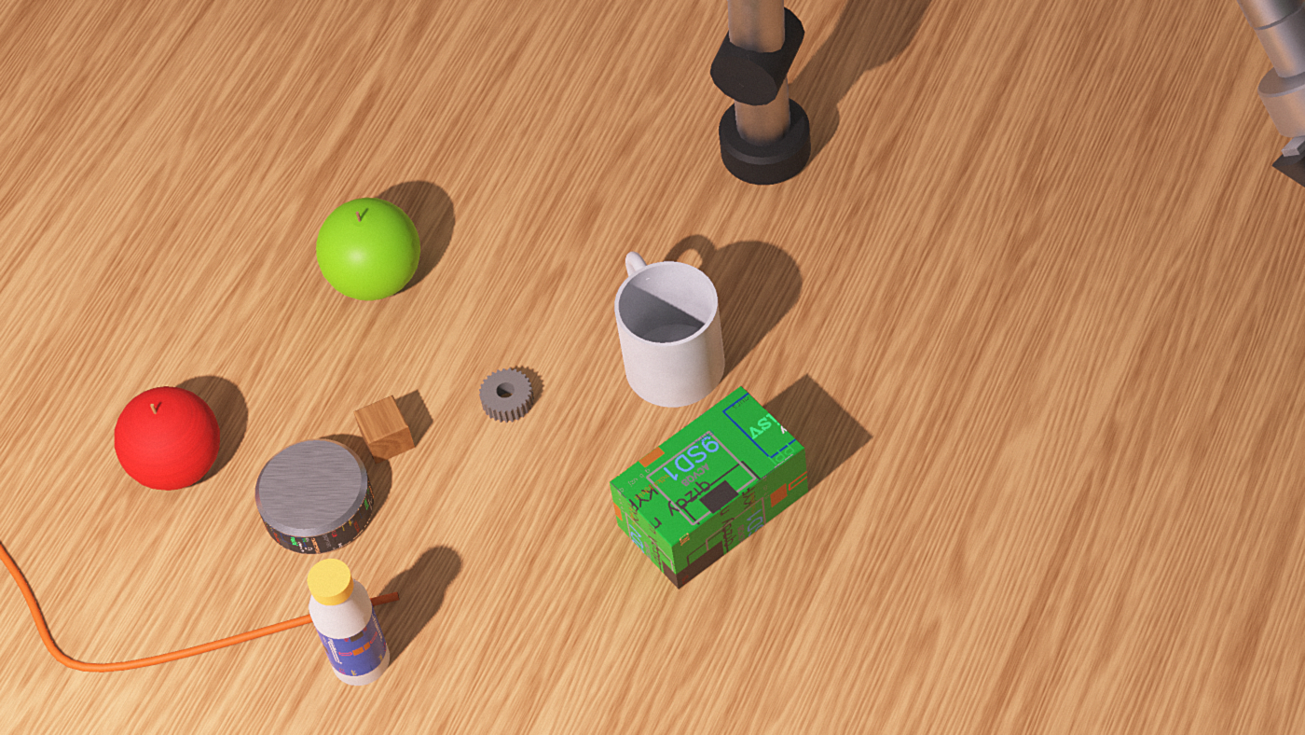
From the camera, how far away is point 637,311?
2.010 meters

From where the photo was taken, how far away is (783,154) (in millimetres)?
2088

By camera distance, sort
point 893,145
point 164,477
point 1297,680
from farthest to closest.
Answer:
point 893,145 → point 164,477 → point 1297,680

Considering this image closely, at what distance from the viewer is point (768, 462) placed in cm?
189.7

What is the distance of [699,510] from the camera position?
1.879m

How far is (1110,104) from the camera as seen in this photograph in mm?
2130

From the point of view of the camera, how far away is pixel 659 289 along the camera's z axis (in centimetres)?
200.4

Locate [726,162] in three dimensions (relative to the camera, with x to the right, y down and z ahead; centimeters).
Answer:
(6.0, -16.5, 211.6)

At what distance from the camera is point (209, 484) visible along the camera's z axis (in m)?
2.005

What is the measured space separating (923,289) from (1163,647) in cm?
35.3

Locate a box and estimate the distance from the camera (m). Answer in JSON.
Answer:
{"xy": [709, 486], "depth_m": 1.890}

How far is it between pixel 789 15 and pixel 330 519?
520 mm

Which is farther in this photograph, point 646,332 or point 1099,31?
point 1099,31

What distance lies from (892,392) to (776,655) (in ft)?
0.782

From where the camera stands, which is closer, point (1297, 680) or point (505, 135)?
point (1297, 680)

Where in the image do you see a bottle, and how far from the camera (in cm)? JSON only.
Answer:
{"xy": [347, 623], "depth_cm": 182.6}

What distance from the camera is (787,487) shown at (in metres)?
1.925

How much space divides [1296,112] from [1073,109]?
1.033 feet

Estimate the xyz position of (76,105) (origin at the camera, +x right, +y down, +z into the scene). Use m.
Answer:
(-0.488, -0.221, 2.228)
